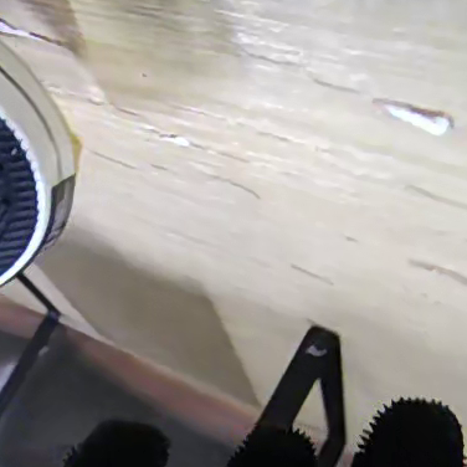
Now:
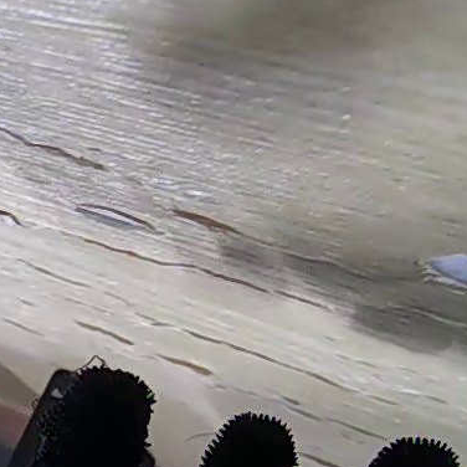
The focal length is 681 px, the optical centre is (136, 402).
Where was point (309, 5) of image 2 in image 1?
out of view
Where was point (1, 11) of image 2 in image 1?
out of view
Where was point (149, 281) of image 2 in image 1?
out of view
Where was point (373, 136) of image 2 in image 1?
out of view
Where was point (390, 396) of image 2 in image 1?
out of view
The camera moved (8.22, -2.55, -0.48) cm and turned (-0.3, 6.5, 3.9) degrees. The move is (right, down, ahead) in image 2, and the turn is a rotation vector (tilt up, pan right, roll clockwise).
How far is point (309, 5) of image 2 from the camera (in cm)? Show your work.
In image 1: out of view, so can't triangulate
Depth by eye ≈ 7.3 cm
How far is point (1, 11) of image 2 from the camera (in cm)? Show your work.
In image 1: out of view, so can't triangulate
Depth by eye ≈ 9.7 cm
